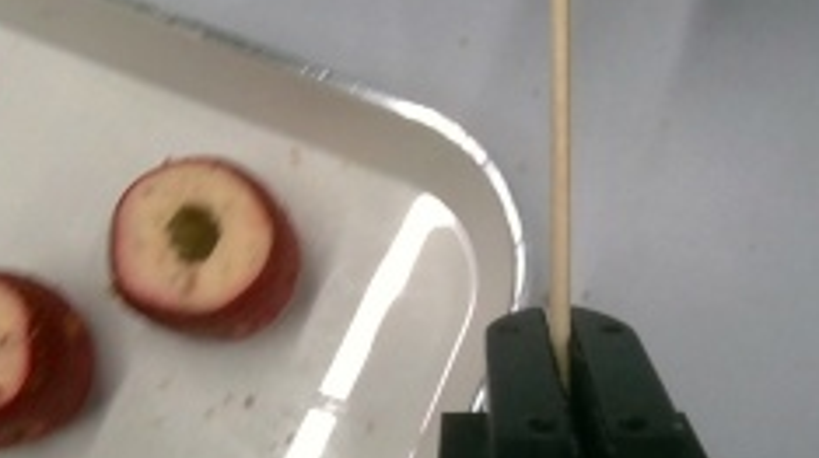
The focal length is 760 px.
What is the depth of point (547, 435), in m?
0.075
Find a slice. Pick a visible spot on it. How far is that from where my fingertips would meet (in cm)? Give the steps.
Where the fingertips would meet: pixel (538, 379), depth ≈ 11.4 cm
Slice: pixel (208, 256), depth ≈ 12.5 cm
Forward = object depth - fingertip depth = 12.5 - 11.4 = 1.1 cm
Right of the fingertips ≈ -5.3 cm
Down from the fingertips ≈ -1.9 cm
Straight-line distance = sqrt(forward^2 + right^2 + down^2) = sqrt(1.1^2 + (-5.3)^2 + (-1.9)^2) = 5.7 cm
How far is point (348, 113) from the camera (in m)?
0.136
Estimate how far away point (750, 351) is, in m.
0.140
